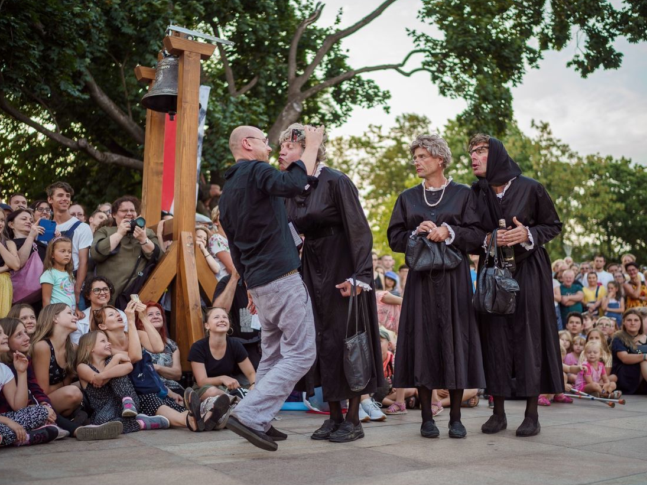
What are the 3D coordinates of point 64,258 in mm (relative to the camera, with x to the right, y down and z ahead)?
(-2350, 145, 6406)

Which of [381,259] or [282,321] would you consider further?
[381,259]

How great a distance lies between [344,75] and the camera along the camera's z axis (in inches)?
702

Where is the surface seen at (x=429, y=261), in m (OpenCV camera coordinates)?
(0.73, 0.13, 4.87)

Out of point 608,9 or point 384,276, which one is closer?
point 384,276

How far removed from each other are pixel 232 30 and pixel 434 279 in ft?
42.4

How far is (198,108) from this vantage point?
23.8 feet

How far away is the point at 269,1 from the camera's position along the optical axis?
1566 centimetres

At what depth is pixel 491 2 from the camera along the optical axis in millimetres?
17517

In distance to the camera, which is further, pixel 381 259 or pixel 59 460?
pixel 381 259

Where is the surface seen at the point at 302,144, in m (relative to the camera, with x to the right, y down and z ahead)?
(-0.14, -0.67, 4.80)

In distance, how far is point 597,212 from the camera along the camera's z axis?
38.7 metres

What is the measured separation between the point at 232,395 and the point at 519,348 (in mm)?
2338

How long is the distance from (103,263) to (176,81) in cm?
202

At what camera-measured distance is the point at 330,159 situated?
124 feet

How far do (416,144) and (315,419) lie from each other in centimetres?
249

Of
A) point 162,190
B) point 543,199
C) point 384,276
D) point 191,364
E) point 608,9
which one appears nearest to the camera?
point 543,199

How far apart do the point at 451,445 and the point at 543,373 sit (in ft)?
3.16

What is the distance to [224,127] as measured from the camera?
45.5ft

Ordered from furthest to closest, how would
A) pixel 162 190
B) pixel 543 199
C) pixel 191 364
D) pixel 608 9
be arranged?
1. pixel 608 9
2. pixel 162 190
3. pixel 191 364
4. pixel 543 199

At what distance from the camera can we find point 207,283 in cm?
726

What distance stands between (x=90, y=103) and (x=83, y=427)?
40.2 ft

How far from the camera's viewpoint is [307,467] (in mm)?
3886
